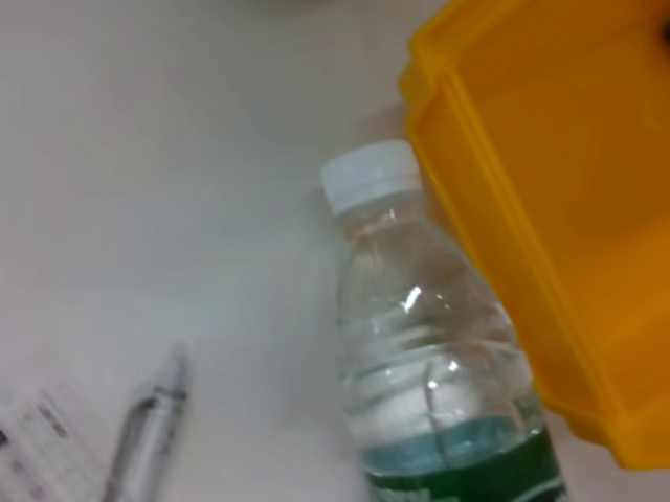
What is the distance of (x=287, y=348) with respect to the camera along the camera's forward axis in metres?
0.226

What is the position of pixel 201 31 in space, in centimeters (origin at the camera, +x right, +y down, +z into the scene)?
(-5.1, -8.1, 23.4)

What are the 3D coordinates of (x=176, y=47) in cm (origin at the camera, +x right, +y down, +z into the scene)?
(-6.0, -7.5, 23.2)

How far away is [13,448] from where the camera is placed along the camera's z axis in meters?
0.200

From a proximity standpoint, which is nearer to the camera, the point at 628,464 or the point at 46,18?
the point at 628,464

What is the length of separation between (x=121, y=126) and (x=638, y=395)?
19.3 cm

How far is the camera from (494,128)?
25.2cm

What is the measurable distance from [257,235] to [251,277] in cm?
1.5

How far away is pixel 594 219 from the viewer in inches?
10.06

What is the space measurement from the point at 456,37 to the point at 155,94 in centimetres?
10.9

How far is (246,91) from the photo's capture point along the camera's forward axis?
23.5 centimetres

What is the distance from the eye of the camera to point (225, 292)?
0.735 feet

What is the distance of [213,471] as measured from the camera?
216mm

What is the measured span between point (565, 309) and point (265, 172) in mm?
114

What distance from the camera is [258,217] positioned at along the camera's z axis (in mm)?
230

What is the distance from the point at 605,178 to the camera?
0.850ft

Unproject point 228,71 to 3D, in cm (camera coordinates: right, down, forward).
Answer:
(-4.2, -6.7, 23.5)

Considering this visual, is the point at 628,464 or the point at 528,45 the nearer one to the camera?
the point at 628,464

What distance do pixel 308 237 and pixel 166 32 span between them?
0.090 metres

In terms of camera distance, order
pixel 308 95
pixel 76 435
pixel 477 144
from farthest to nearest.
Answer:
pixel 308 95
pixel 76 435
pixel 477 144

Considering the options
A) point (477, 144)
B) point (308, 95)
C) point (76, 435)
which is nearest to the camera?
point (477, 144)

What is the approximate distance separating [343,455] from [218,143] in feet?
0.395
